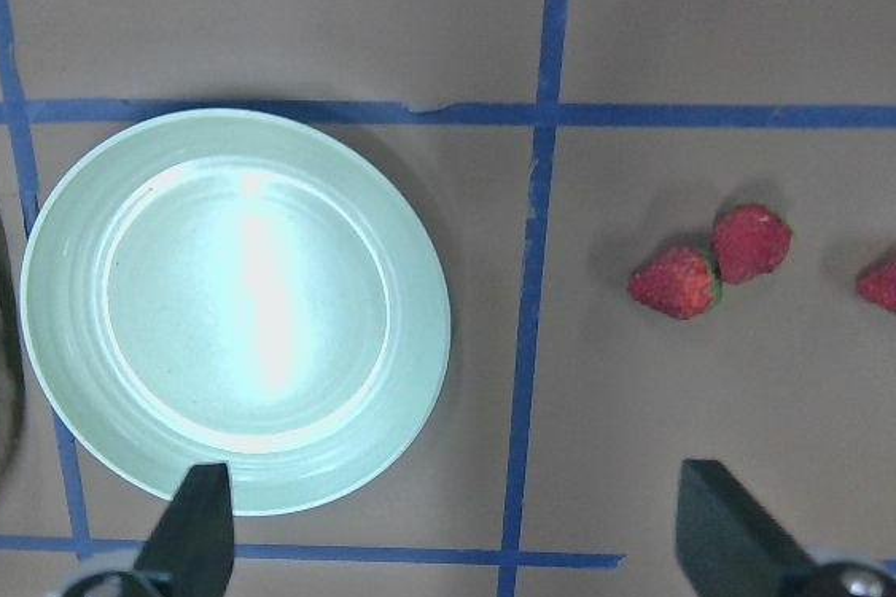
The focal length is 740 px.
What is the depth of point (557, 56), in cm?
31.8
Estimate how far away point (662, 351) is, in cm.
36.4
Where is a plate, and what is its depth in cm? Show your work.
Position in the image: (233, 296)
Endpoints: (23, 312), (449, 312)
Apparent size = 449 - 23 = 426 px
Real size ~ 19.5 cm
Depth = focal length * real size / apparent size = 740 * 19.5 / 426 = 33.9 cm
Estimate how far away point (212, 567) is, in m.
0.129
